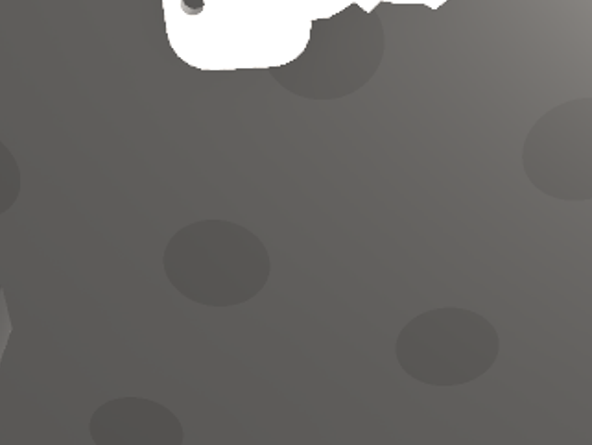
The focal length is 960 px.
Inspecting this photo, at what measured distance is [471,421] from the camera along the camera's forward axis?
0.681 feet

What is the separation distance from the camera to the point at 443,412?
0.206 m

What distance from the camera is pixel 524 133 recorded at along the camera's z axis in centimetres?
16.9

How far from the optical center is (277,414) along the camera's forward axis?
0.208 m

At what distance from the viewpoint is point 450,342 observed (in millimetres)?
196

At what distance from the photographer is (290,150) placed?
0.565 ft

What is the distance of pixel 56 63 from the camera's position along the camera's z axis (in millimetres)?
164

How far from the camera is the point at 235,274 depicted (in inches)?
7.39
